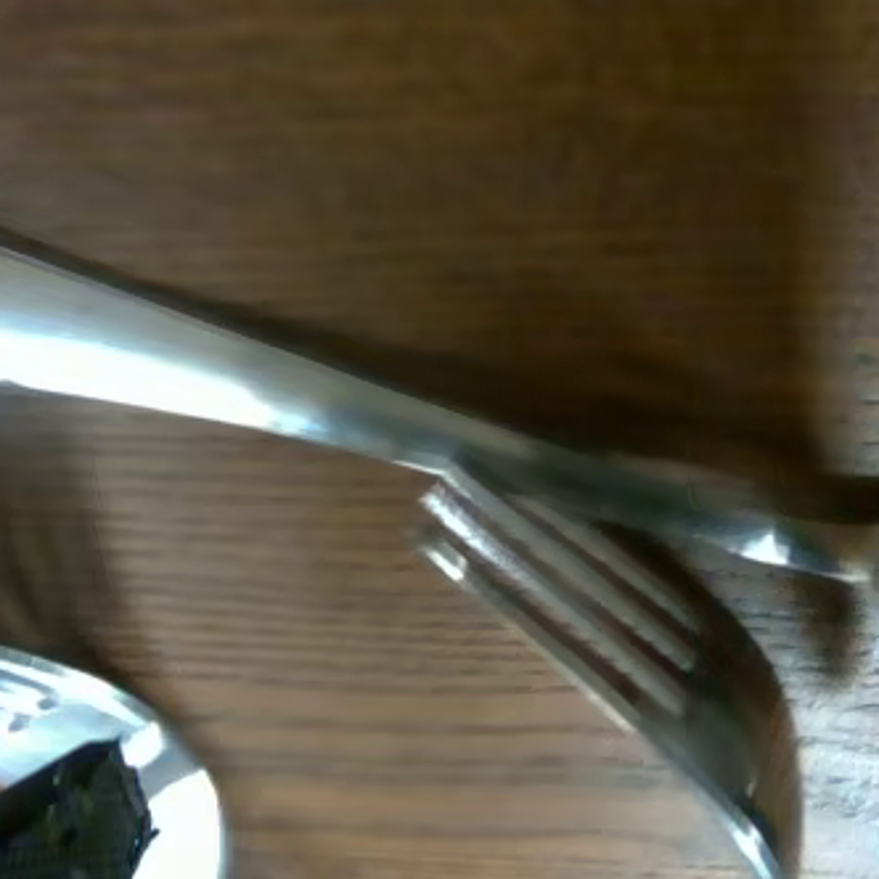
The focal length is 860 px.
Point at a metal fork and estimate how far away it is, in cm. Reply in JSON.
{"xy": [649, 652], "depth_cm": 10.3}
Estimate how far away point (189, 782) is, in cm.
11.9
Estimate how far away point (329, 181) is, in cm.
8.7
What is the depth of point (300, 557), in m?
0.10
